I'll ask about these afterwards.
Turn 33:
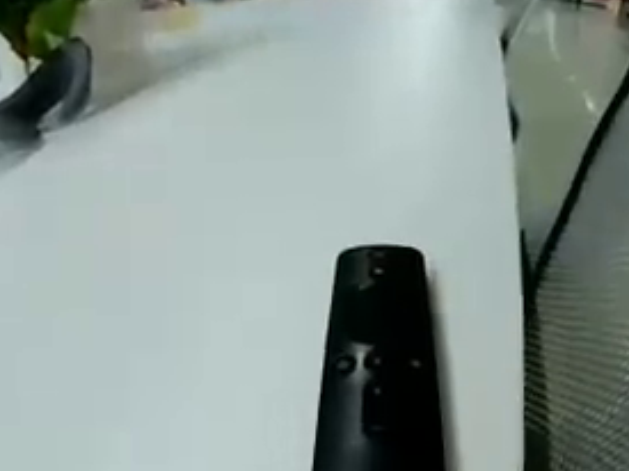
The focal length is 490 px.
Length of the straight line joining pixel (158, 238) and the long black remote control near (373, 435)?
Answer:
About 17.7 cm.
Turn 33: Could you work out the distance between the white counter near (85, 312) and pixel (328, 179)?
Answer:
About 15.6 cm.
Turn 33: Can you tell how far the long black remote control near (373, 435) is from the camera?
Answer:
About 11.6 cm.
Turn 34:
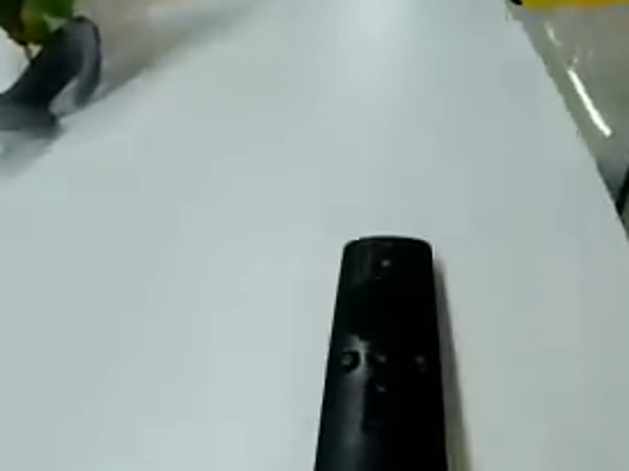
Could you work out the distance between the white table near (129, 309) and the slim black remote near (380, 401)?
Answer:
About 14.0 cm.
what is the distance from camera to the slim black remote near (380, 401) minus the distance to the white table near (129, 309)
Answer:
About -9.2 cm.
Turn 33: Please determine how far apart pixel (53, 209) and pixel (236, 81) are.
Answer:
About 26.5 cm.
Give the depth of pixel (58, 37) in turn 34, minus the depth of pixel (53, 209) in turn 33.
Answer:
14.1 cm.
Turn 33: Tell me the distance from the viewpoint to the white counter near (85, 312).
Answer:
About 21.0 cm.
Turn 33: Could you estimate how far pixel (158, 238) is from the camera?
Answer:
About 25.4 cm.
